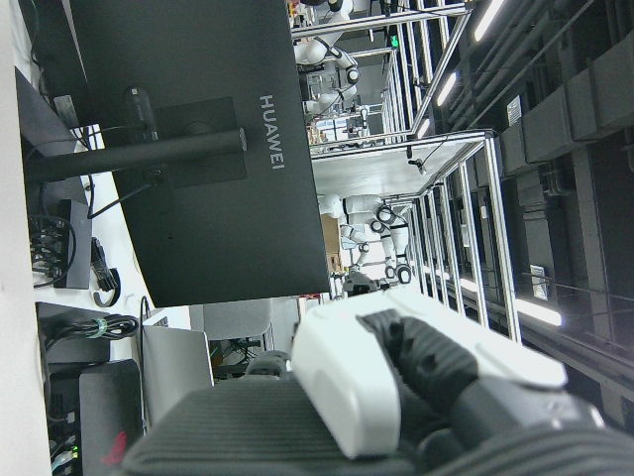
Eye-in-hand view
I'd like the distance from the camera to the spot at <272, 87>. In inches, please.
25.7 in
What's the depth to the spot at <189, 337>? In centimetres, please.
83.5 cm
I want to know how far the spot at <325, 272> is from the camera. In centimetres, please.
72.6 cm
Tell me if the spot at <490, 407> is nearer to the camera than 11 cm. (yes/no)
yes
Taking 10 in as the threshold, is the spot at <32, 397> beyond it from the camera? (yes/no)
yes
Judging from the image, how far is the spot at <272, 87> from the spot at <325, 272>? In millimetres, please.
287 mm
